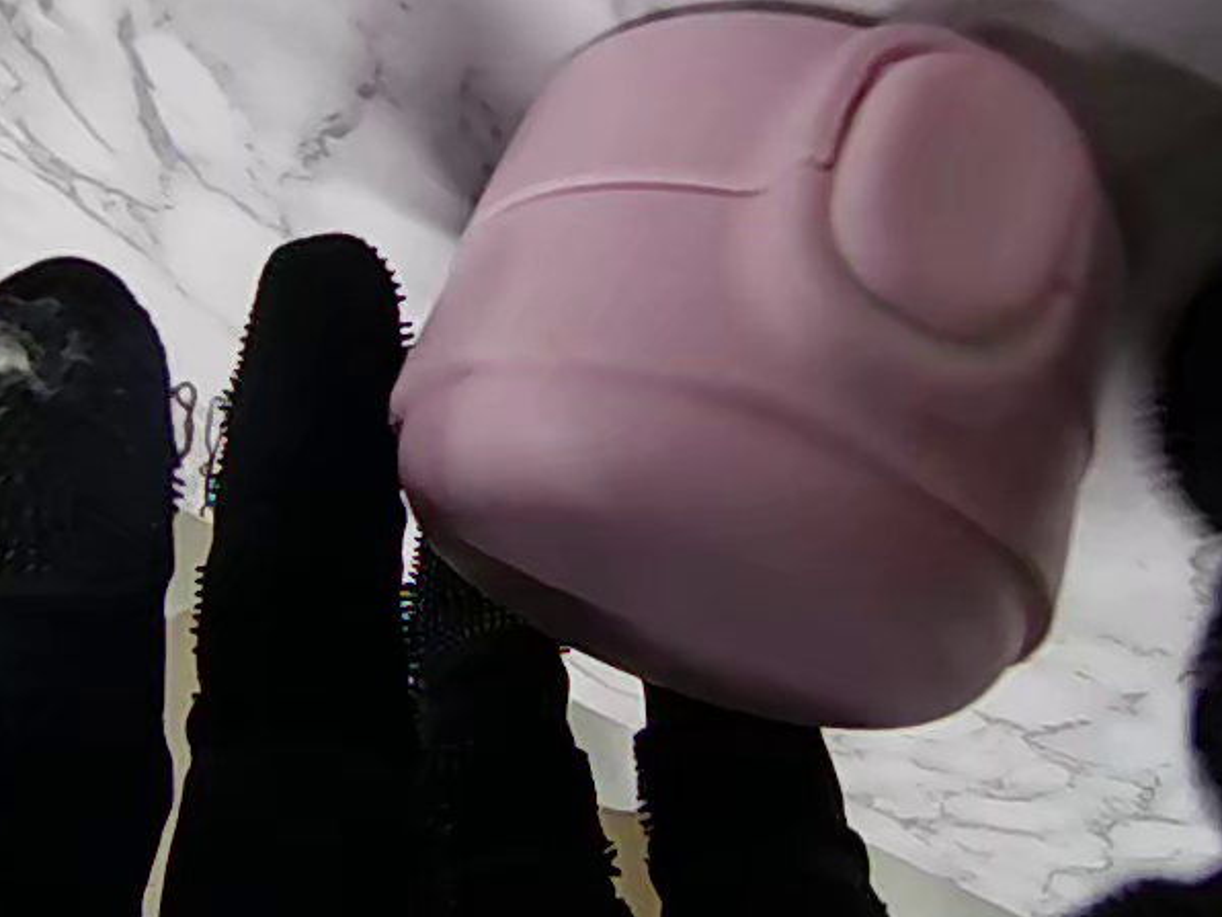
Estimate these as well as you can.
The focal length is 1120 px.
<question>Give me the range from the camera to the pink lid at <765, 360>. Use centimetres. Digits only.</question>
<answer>7.9</answer>
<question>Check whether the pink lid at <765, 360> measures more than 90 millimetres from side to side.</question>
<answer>No.</answer>
